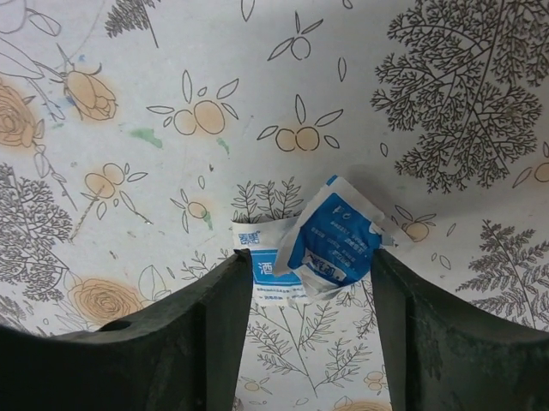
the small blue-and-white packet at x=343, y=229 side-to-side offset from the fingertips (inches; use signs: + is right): 0.5
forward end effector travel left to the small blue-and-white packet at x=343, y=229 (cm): 0.9
